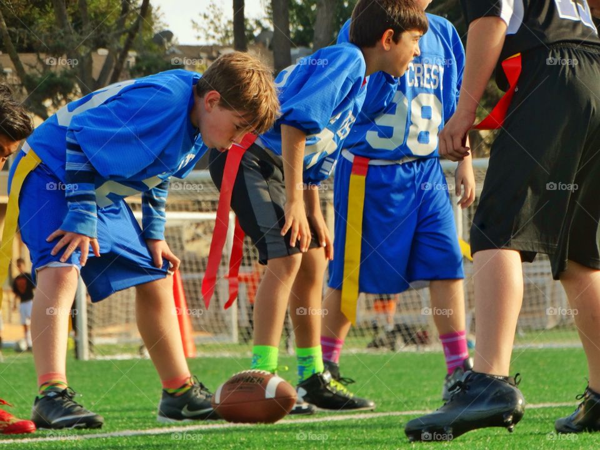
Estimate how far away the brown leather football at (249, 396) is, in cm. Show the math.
Endpoints: (213, 397), (297, 397)
True size ~ 29.9 cm
Size in the image = 297 - 213 = 84 px
Focal length ~ 1580 px
Depth = focal length * true size / size in the image = 1580 * 29.9 / 84 = 562.4 cm
